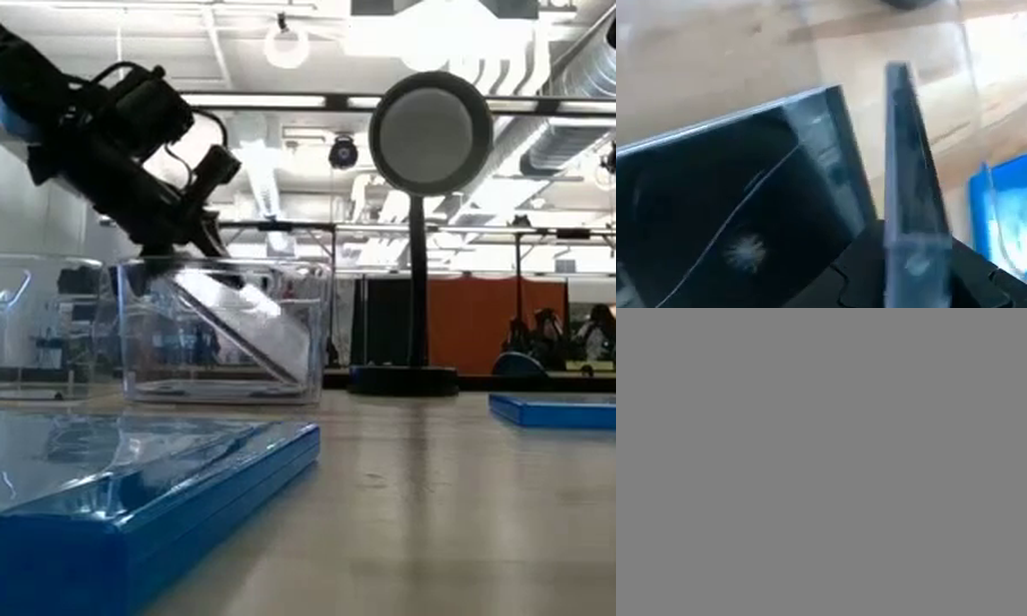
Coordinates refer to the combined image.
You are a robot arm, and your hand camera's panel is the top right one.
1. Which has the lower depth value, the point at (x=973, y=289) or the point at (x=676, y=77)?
point at (x=973, y=289)
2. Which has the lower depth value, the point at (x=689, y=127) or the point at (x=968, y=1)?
point at (x=689, y=127)
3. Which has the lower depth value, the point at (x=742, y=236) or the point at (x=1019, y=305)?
point at (x=1019, y=305)
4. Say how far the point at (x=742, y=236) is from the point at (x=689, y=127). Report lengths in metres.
0.053
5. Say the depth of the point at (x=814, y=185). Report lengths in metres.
0.196
